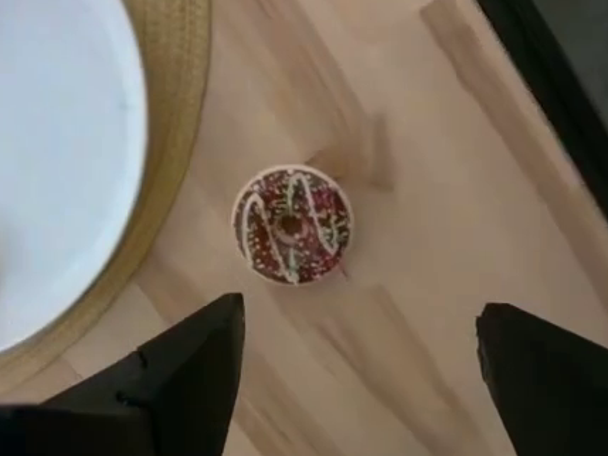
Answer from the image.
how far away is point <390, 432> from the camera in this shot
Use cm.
Roughly 20.7 cm from the viewpoint.

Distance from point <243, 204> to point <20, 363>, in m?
Somewhere around 0.122 m.

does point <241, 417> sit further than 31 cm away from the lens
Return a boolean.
False

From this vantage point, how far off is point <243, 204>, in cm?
18.2 cm, roughly.

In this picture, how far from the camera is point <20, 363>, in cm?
I'd estimate 20.2 cm.

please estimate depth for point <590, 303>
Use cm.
The camera is 20.1 cm from point <590, 303>.

